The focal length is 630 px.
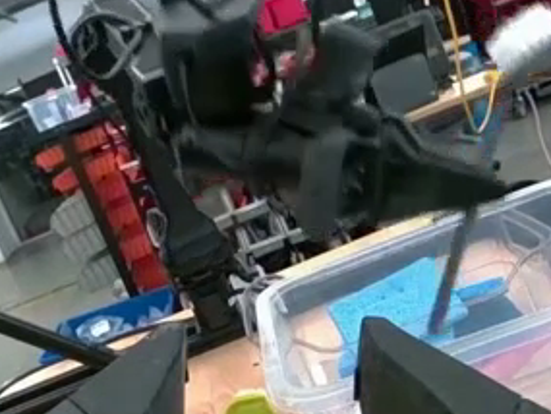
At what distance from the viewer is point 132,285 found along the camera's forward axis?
284.1cm

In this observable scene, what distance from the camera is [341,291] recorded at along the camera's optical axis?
1.618 ft

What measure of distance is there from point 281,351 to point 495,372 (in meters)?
0.134

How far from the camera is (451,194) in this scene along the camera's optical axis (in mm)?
389

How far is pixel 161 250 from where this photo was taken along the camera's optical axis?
2.449 feet

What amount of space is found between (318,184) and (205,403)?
15.78 inches

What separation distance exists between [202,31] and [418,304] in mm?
260

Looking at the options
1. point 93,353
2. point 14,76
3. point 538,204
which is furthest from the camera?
point 14,76

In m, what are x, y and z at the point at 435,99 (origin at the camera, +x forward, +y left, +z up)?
(2.478, -0.600, 0.405)

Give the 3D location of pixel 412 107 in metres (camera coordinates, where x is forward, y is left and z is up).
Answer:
(2.475, -0.513, 0.377)

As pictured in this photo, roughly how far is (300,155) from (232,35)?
85 millimetres

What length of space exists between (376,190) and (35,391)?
2.008ft

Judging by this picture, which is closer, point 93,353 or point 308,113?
point 308,113

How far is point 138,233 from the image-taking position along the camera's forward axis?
281.0cm

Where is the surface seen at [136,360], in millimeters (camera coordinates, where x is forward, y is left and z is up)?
(84, 19, -21)

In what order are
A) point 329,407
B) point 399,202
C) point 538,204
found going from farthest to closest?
1. point 538,204
2. point 399,202
3. point 329,407

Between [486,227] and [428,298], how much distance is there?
0.243 feet

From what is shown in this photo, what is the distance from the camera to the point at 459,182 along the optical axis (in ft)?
1.265

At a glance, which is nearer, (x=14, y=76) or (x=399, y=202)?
(x=399, y=202)

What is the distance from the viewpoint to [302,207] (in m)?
0.346

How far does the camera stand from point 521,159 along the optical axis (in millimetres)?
3679

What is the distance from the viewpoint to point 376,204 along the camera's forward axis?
15.06 inches
